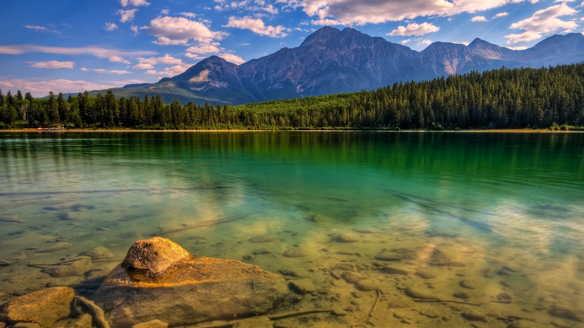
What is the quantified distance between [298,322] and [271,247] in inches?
163

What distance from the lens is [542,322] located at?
611cm

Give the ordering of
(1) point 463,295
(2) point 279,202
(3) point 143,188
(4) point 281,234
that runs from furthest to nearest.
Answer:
(3) point 143,188 → (2) point 279,202 → (4) point 281,234 → (1) point 463,295

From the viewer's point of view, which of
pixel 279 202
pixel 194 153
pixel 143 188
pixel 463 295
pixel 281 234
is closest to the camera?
pixel 463 295

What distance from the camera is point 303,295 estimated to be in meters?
6.90

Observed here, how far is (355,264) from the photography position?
858 centimetres

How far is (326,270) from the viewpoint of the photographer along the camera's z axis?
8.22 m

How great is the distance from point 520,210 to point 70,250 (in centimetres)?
1898

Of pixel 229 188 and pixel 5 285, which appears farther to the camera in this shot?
pixel 229 188

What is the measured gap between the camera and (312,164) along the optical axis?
32.8m

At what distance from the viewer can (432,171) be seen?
28.4 meters

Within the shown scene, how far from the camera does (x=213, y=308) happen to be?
621cm

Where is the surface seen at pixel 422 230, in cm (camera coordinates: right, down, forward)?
(504, 259, 1173)

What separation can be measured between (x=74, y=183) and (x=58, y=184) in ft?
3.09

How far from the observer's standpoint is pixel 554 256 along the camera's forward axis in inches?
370

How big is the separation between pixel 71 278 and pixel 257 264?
463cm

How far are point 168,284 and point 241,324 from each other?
6.90 feet

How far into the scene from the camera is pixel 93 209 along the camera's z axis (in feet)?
48.5

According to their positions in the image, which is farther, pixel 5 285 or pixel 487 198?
pixel 487 198

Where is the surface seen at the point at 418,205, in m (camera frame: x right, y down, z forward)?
(6.62, 2.16, 15.95)

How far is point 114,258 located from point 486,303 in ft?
32.1

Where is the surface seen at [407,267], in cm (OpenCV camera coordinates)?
(319, 287, 841)

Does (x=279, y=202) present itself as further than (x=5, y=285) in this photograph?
Yes
